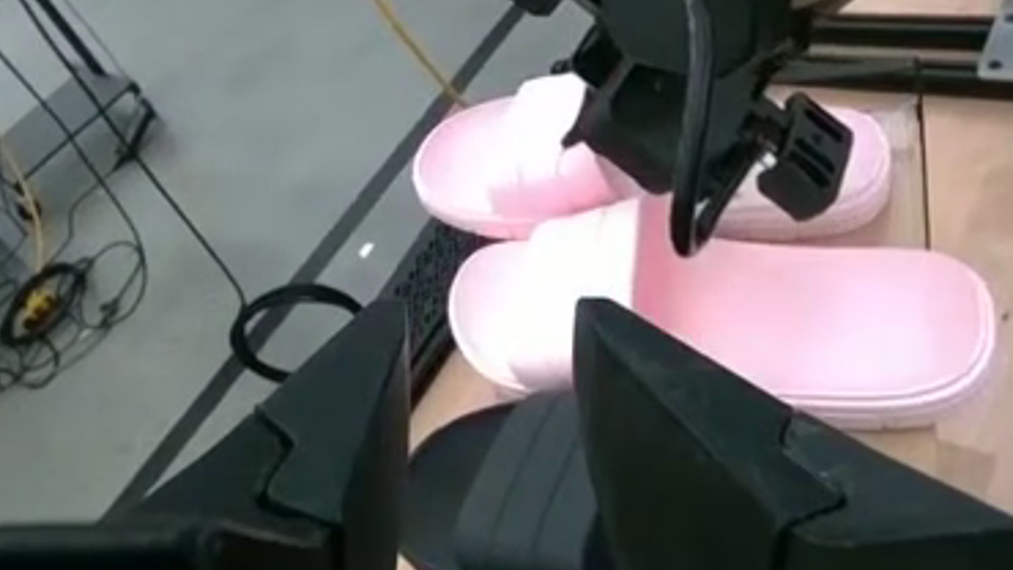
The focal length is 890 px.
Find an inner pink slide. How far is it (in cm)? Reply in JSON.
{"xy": [850, 327], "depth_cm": 37.5}
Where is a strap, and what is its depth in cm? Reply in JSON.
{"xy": [527, 538], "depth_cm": 33.2}
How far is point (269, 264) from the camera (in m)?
2.23
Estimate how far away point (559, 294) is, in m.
0.43
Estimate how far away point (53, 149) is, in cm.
299.6
